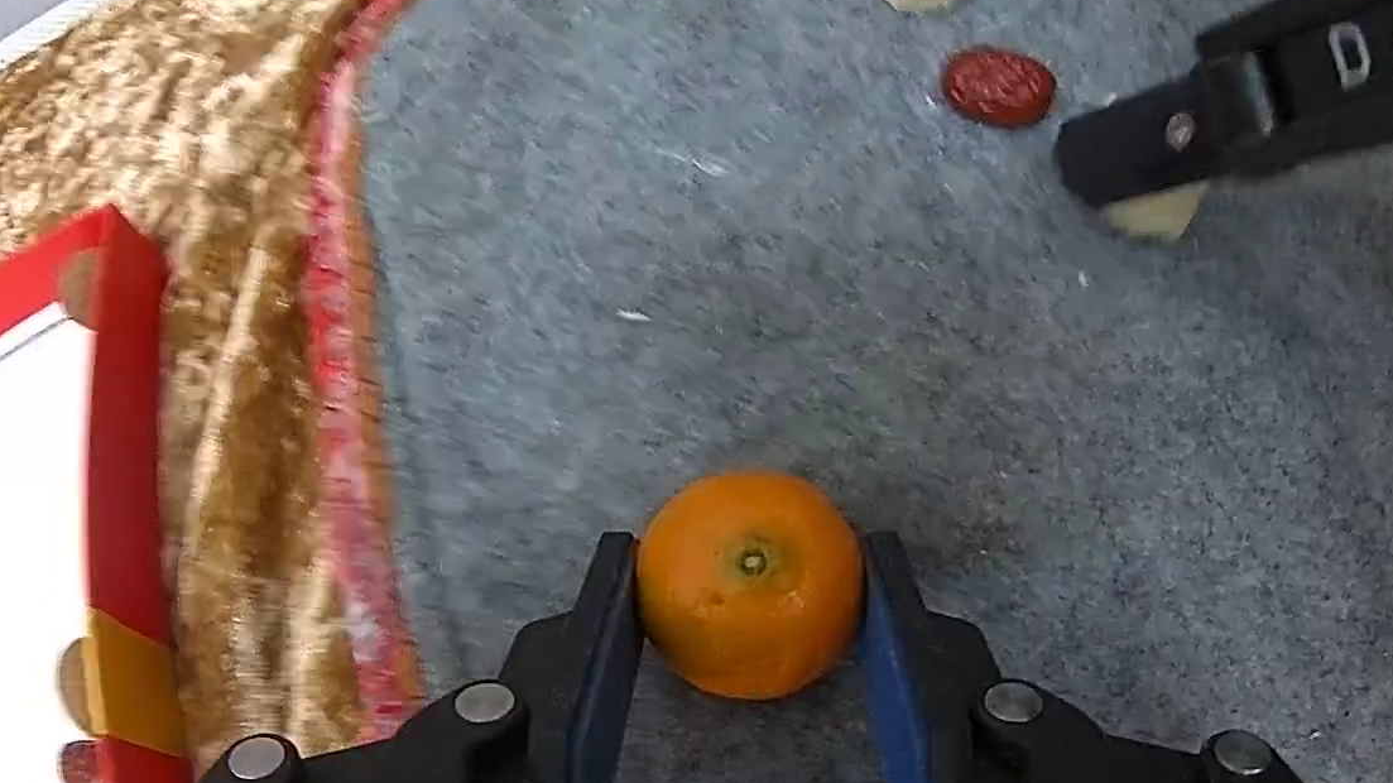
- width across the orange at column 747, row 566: 0.031 m
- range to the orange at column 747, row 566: 0.101 m
